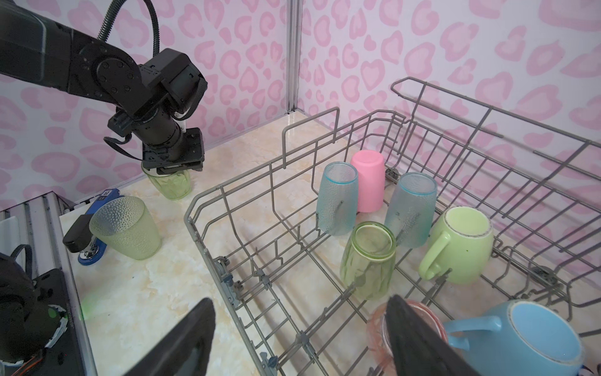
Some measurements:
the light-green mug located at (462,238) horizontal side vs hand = right
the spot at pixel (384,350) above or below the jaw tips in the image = below
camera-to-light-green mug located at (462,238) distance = 11.6 inches
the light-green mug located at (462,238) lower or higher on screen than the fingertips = higher
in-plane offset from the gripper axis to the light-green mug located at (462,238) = 9.2 inches right, 4.0 inches down
